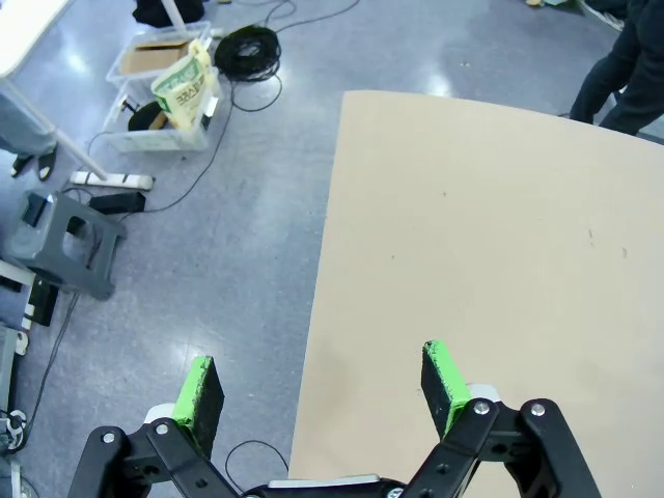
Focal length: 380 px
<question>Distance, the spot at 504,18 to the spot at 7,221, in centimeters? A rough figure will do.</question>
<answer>Just about 326 cm.</answer>
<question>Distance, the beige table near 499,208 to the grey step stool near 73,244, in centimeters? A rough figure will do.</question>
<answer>Just about 173 cm.</answer>
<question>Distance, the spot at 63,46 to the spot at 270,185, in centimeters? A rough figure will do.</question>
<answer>Just about 247 cm.</answer>
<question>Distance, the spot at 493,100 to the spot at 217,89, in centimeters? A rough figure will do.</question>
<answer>Just about 131 cm.</answer>
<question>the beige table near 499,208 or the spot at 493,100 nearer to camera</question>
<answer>Pretty sure it's the beige table near 499,208.</answer>
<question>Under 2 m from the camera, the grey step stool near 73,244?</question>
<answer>yes</answer>
